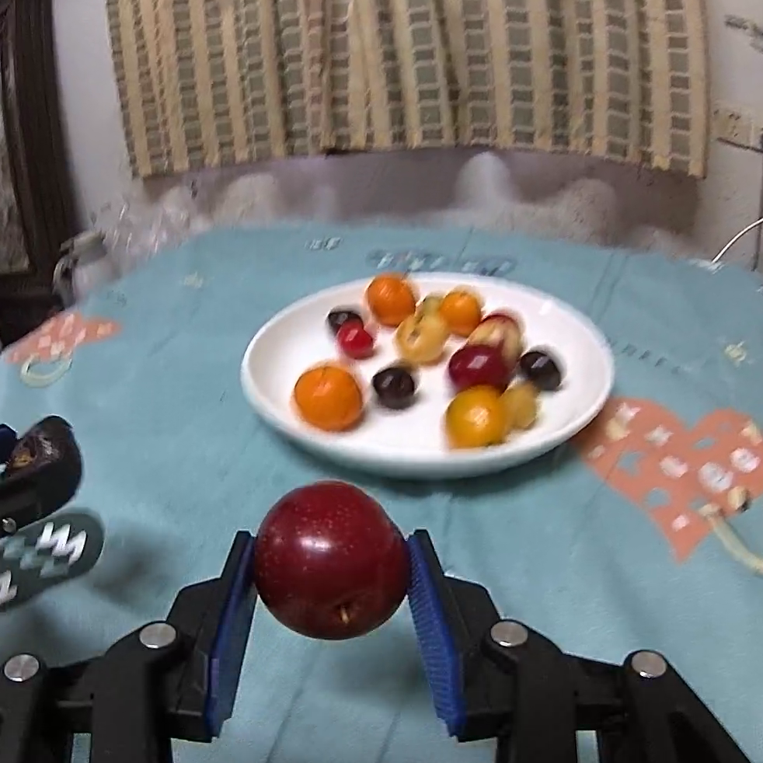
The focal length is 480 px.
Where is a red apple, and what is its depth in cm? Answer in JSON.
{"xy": [331, 559], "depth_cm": 10.3}
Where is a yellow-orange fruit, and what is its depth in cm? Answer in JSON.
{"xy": [475, 416], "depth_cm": 24.3}
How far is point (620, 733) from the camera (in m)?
0.057
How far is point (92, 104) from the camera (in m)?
1.147
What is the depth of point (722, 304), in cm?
37.9
